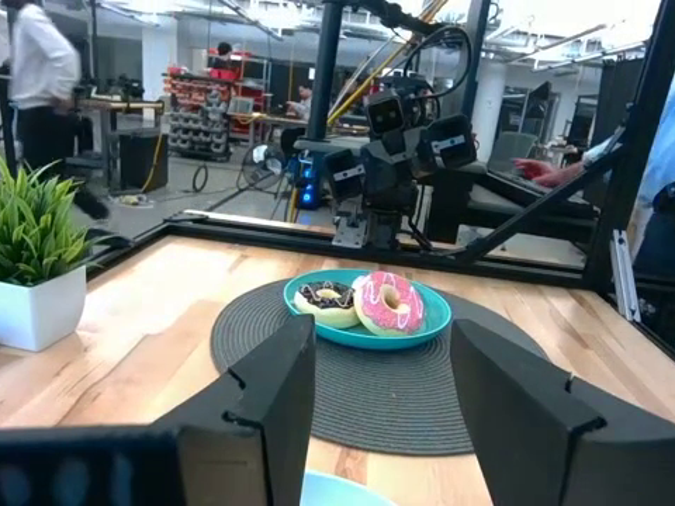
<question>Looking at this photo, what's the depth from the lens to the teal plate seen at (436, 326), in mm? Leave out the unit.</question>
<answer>487</answer>
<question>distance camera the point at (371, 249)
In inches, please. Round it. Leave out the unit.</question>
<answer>29</answer>
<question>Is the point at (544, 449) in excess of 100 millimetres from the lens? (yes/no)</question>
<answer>No</answer>
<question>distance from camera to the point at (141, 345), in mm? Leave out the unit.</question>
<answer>405</answer>
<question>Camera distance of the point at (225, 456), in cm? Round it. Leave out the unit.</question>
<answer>5</answer>
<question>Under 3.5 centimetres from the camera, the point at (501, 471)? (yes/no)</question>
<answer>No</answer>
